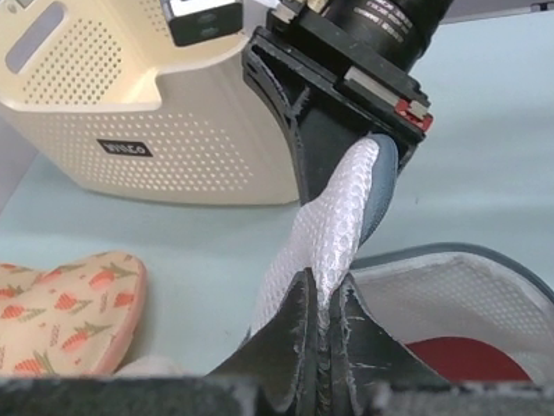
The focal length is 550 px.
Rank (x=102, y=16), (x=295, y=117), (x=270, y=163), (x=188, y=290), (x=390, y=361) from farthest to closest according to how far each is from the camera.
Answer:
1. (x=102, y=16)
2. (x=188, y=290)
3. (x=270, y=163)
4. (x=295, y=117)
5. (x=390, y=361)

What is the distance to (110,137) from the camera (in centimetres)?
53.5

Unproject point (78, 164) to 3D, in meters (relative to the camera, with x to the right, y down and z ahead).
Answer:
(-0.216, -0.047, 0.620)

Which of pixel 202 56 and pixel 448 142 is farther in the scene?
pixel 202 56

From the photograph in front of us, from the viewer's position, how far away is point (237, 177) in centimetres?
53.2

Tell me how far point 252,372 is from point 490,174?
46.5 centimetres

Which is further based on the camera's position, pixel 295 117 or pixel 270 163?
pixel 270 163

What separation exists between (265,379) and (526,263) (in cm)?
41.0

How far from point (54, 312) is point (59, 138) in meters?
0.176

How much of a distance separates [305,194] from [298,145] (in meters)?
0.025

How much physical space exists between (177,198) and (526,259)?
0.360 meters

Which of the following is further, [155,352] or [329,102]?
[155,352]

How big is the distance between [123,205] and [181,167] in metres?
0.146

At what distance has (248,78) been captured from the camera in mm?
305

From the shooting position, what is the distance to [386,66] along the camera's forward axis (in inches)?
10.38

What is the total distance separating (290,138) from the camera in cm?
29.1

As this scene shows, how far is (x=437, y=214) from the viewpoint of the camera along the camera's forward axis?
48.9 centimetres

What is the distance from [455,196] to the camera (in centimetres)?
49.4

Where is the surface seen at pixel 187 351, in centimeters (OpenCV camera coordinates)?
(-8.1, 13.0, 50.0)

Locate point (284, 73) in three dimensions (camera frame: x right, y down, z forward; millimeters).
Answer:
(4, -68, 276)

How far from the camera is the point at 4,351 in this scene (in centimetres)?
50.5

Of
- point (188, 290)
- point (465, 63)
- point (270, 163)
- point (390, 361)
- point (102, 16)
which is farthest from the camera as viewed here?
point (102, 16)

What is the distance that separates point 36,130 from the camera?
58.0 cm
